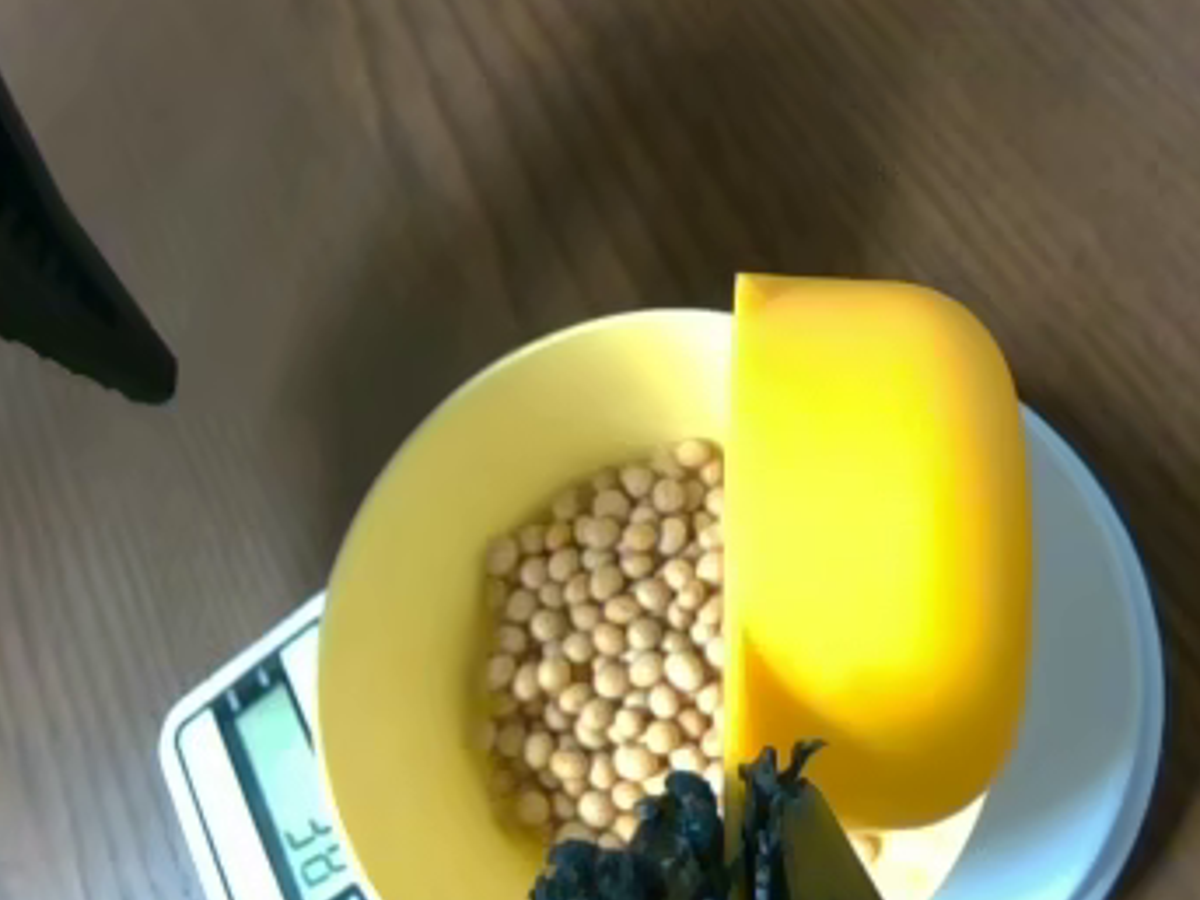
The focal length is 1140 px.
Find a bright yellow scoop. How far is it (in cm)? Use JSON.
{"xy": [876, 478], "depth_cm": 11.6}
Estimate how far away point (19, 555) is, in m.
0.33
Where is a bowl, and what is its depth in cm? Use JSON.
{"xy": [596, 393], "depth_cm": 21.3}
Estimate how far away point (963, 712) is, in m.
0.11
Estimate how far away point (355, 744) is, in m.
0.20
